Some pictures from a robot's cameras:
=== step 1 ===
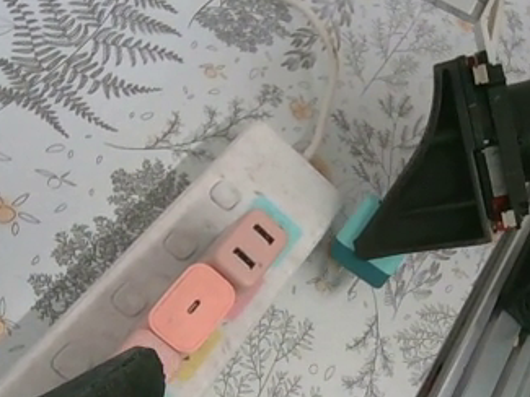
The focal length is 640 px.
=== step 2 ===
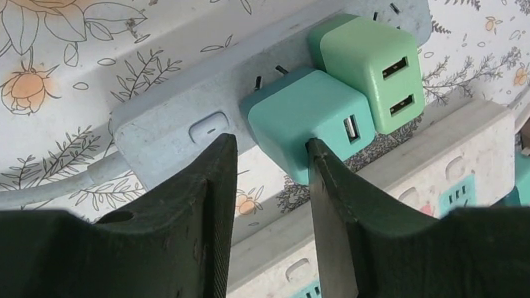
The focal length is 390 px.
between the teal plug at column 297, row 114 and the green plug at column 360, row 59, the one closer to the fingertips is the teal plug.
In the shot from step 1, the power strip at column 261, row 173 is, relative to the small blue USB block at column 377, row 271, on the left.
